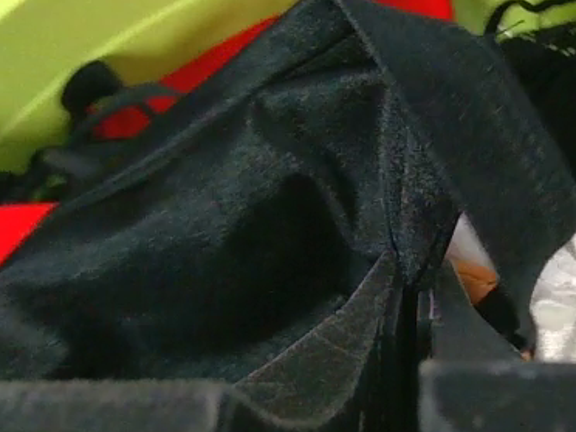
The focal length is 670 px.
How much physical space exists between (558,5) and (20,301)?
162 millimetres

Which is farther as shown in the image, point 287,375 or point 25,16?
point 25,16

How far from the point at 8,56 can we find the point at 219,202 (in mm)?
121

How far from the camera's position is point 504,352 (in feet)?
0.283

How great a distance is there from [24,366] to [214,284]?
0.048 metres

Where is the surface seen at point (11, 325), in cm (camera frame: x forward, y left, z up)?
(17.6, 6.2, -2.5)

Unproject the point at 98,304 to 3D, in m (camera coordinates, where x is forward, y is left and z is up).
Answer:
(0.172, 0.042, -0.020)

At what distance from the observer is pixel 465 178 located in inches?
5.17

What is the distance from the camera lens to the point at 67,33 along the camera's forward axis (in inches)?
9.58

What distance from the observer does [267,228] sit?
0.159m

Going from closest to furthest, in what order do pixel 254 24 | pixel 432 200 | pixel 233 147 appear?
1. pixel 432 200
2. pixel 233 147
3. pixel 254 24

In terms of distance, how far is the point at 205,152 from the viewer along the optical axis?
0.540ft

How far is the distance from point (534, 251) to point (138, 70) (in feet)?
0.589

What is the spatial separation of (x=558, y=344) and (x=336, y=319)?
8.6cm

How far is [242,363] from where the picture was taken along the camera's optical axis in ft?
0.557

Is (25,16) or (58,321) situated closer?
(58,321)

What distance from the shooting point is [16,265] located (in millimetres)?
176

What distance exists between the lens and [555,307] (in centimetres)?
16.4

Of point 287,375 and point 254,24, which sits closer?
point 287,375

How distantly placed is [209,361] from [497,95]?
0.094 meters

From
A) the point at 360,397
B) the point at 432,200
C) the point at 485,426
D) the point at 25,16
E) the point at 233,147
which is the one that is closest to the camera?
the point at 485,426

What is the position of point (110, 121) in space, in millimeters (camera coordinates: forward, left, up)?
(251, 59, 33)

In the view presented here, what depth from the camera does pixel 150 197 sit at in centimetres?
16.9
